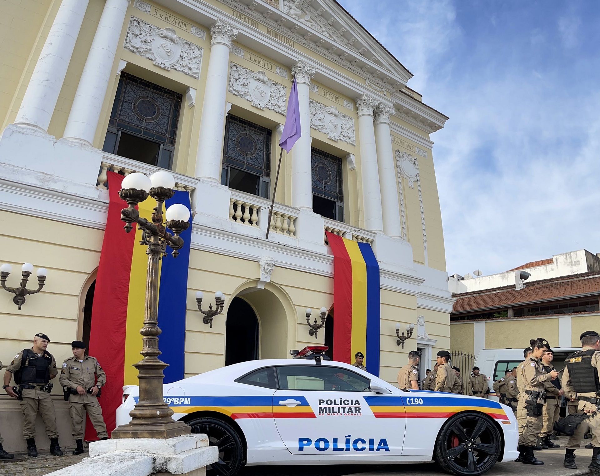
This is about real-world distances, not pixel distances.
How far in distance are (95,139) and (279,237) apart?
15.7 feet

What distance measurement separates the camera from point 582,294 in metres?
20.6

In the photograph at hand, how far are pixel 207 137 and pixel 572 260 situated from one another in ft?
94.1

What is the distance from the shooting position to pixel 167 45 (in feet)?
41.6

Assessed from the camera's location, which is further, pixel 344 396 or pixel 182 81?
pixel 182 81

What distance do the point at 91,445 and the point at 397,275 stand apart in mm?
11024

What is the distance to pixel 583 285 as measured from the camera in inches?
848

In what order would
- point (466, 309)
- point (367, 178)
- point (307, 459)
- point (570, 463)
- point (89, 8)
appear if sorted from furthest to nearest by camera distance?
point (466, 309) > point (367, 178) > point (89, 8) > point (570, 463) > point (307, 459)

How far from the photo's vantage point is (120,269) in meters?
9.46

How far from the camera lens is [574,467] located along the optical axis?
737 centimetres

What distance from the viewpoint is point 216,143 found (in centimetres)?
1208

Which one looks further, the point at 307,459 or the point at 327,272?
the point at 327,272

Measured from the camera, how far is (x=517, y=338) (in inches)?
843

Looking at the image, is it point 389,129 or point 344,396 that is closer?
point 344,396

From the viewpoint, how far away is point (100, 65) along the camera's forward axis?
1080cm

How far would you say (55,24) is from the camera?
10.5 metres

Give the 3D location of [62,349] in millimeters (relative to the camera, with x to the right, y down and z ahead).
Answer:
(-4277, 2005, 8914)

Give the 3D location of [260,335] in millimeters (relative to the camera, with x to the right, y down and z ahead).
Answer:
(-1036, 2578, 13078)

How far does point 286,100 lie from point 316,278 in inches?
216

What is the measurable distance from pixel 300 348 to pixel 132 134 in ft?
21.9

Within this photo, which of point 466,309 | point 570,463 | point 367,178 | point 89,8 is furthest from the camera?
point 466,309

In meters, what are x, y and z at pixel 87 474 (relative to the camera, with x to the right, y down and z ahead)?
(-1.44, 1.61, 3.37)

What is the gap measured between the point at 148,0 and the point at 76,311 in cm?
823
